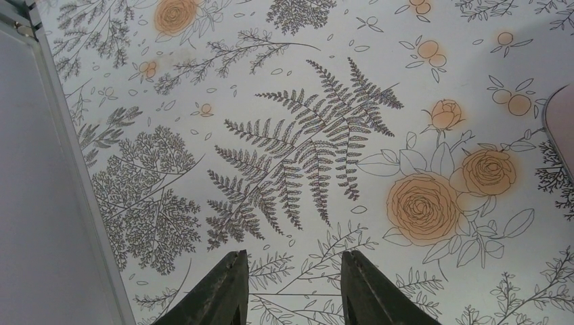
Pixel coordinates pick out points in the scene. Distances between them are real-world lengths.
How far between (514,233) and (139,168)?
0.246 meters

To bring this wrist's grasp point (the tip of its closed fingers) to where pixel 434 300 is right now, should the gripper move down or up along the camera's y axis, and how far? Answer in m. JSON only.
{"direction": "down", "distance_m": 0.041}

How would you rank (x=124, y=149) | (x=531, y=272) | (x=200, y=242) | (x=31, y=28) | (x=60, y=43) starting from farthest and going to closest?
(x=31, y=28) > (x=60, y=43) > (x=124, y=149) > (x=200, y=242) > (x=531, y=272)

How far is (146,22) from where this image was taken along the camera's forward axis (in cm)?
24.6

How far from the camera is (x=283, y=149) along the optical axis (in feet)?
0.642

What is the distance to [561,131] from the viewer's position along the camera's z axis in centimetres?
15.5

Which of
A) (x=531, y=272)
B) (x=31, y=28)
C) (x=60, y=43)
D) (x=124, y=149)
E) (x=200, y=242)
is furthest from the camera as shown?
(x=31, y=28)

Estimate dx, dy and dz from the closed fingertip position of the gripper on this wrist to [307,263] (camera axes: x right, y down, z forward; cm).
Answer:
(1.0, 2.8, 8.3)

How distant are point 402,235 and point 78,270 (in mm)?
241

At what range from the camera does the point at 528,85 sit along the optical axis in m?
0.167

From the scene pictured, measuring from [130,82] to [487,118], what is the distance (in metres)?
0.258

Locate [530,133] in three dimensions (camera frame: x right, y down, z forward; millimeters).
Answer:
(135, -16, 162)

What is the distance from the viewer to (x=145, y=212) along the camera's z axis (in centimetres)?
21.3

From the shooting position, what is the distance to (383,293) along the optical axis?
0.064 metres

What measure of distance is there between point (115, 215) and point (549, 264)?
27.4 cm

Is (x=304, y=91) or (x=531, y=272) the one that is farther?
(x=304, y=91)

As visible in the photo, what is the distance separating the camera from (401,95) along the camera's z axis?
18.3 cm

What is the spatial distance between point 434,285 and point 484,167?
0.236ft

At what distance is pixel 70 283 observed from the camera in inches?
8.67

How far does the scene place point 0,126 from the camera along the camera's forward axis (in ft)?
0.798

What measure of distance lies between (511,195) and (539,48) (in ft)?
0.289

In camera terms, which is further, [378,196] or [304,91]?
[304,91]

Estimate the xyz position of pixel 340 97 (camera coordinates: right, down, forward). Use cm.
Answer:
(3.4, -4.2, 19.3)

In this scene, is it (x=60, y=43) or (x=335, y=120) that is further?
(x=60, y=43)

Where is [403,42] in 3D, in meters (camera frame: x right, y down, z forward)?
(0.075, -0.077, 0.189)

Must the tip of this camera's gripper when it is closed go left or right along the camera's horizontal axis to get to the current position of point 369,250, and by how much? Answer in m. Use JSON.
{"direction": "right", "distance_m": 0.046}

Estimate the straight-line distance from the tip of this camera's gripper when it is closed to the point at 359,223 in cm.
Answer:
9.0
